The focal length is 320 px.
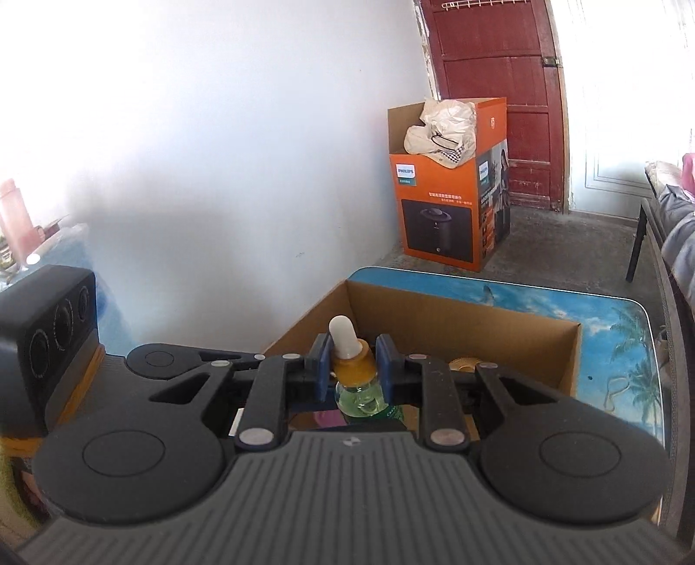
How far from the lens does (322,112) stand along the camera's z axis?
1183 millimetres

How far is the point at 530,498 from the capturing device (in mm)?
37

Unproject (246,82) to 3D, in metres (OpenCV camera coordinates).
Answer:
(-0.344, -0.608, 0.905)

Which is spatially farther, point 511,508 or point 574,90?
point 574,90

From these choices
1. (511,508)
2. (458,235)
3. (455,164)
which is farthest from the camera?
(458,235)

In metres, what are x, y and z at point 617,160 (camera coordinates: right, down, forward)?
(1.506, -0.607, 1.303)

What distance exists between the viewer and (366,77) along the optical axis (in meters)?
1.331

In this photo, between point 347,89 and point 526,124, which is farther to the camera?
point 526,124

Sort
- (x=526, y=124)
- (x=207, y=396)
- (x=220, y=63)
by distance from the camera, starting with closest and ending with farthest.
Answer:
(x=207, y=396)
(x=220, y=63)
(x=526, y=124)

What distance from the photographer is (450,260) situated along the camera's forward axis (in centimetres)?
148.2

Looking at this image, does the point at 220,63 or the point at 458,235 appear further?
the point at 458,235

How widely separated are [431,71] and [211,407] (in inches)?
85.93

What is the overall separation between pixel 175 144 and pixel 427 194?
1.031 metres

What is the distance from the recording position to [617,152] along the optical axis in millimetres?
1282

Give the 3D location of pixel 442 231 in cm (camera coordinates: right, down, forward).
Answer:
(41.3, -16.2, 143.2)

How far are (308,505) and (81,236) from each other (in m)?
0.678

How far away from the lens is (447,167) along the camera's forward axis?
1.199 meters

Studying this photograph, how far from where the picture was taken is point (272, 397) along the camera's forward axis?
73mm

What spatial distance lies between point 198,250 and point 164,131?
373 mm

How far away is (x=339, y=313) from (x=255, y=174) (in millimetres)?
743

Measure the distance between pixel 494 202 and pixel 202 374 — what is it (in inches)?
58.91

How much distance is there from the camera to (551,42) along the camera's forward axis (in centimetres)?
120.3

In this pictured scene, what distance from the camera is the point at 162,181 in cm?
77.8
